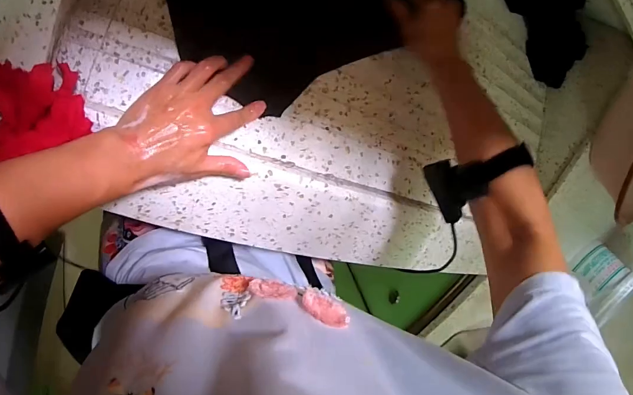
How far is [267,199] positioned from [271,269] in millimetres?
107

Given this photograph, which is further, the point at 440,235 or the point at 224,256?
the point at 440,235

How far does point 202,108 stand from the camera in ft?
0.99

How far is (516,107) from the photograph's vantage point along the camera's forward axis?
0.58m

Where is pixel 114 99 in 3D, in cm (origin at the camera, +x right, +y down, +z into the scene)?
(-19.4, -8.7, 29.8)

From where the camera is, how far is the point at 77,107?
0.26 meters

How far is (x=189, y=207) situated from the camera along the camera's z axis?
36.7 cm

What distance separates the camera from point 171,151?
285mm

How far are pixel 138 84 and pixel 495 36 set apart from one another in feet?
1.84

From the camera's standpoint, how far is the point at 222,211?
383 millimetres

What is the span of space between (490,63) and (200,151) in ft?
1.59

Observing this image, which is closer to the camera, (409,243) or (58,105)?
(58,105)

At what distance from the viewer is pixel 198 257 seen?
41.1 centimetres

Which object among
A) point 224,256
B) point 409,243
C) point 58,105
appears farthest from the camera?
point 409,243

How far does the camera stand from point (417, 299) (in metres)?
0.88

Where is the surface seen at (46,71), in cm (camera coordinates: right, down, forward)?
(-23.3, -9.7, 23.3)

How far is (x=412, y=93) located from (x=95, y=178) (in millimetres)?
390

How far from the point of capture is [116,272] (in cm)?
37.8

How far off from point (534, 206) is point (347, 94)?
0.808ft

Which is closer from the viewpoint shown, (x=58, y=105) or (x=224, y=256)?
(x=58, y=105)

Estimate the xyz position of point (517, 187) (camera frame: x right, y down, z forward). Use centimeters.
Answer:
(18.4, -0.4, 29.5)

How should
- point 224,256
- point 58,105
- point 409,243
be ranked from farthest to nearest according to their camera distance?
1. point 409,243
2. point 224,256
3. point 58,105

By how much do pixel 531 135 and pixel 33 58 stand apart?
0.77 meters
